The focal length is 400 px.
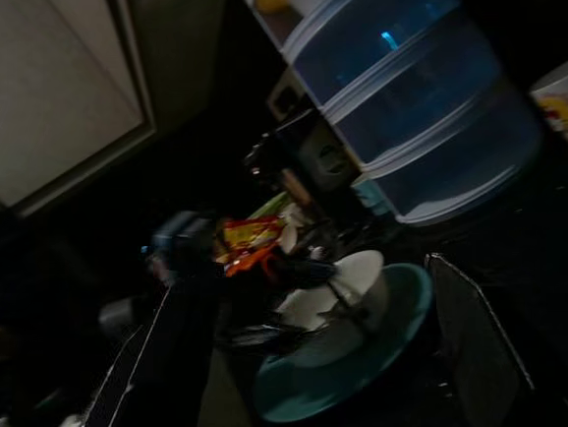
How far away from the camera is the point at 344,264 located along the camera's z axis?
49.9 cm

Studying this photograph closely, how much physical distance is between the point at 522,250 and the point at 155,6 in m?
0.772

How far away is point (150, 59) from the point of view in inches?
37.95

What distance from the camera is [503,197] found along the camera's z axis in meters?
0.489

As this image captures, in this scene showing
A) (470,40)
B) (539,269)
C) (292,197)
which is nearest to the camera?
(539,269)

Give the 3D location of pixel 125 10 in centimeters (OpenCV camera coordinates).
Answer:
(-28.6, -36.6, 72.1)

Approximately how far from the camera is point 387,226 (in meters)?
0.674

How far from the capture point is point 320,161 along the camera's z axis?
0.855 meters

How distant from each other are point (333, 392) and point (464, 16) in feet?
1.529

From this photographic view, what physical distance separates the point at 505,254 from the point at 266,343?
239mm

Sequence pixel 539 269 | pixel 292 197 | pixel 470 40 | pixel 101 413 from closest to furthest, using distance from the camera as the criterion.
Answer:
pixel 101 413, pixel 539 269, pixel 470 40, pixel 292 197

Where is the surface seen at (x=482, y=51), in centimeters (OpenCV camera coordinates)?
(25.0, -20.4, 49.1)

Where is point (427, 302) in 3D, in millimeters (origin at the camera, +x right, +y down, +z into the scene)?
(126, 77, 345)

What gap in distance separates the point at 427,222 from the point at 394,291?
19.4 centimetres

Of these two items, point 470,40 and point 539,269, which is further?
point 470,40

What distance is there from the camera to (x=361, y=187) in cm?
72.0

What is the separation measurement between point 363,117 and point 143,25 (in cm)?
55.0

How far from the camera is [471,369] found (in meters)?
0.083

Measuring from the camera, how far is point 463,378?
87mm

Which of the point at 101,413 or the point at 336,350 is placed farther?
the point at 336,350

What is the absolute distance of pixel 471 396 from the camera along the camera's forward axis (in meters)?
0.082

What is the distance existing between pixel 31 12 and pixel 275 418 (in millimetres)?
1120

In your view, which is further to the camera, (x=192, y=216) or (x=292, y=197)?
(x=292, y=197)
